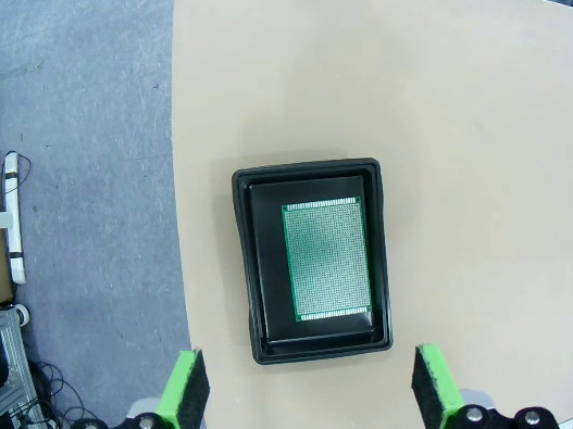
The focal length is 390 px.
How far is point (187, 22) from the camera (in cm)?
36.7
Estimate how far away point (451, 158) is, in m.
0.400
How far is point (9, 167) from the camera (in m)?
1.142
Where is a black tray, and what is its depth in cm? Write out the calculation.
Position in the image: (270, 191)
Opposite edges: (304, 163), (325, 357)
Size in pixels = √((325 - 304)² + (357 - 163)²) = 195 px
Physical size ≈ 18.9 cm
Distance from the camera = focal length · physical size / size in pixels = 390 · 18.9 / 195 = 37.8 cm
